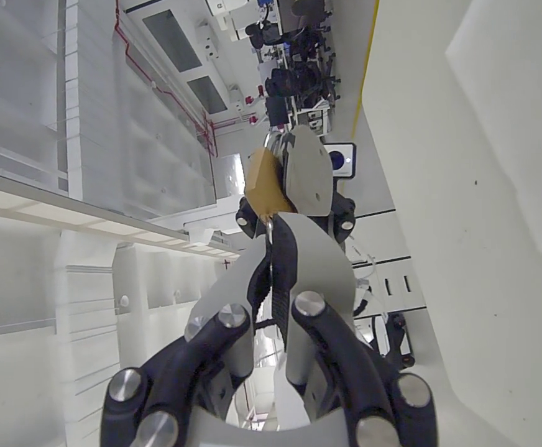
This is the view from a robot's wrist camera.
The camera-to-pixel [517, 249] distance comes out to twenty-six centimetres.
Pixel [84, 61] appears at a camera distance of three hundred forty-four centimetres.
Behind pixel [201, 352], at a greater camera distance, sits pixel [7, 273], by two hundred thirty-four centimetres.
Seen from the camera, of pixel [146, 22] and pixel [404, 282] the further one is pixel [146, 22].
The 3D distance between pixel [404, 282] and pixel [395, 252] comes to twenty-three centimetres.
